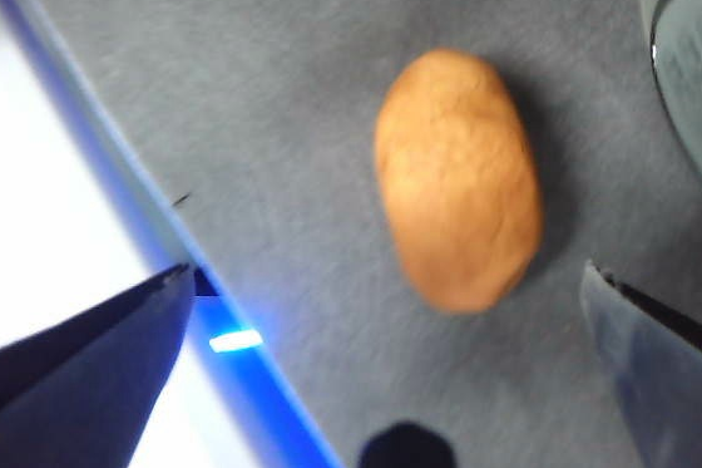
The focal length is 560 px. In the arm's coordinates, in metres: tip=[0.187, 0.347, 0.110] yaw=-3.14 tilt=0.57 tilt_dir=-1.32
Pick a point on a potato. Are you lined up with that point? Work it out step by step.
Potato: at (459, 178)
Going straight down, the gripper lands at: (424, 277)
Offset right in the picture ~ 0.012 m
Offset up in the picture ~ 0.032 m
Picture right, in the arm's axes = (cos(yaw), sin(yaw)) = (cos(-3.14), sin(-3.14)) = (-1.000, -0.002)
Picture up, in the arm's axes = (-sin(yaw), cos(yaw)) = (0.002, -1.000)
Move = offset right * picture right + offset up * picture up = 0.012 * (-1.000, -0.002) + 0.032 * (0.002, -1.000) = (-0.012, -0.032) m
New position = tip + move = (0.187, 0.347) + (-0.012, -0.032) = (0.175, 0.315) m
Length of the move = sqrt((-0.012)**2 + (-0.032)**2) = 0.034 m
Lined up (within 0.02 m)? 0.034 >= 0.02, so no
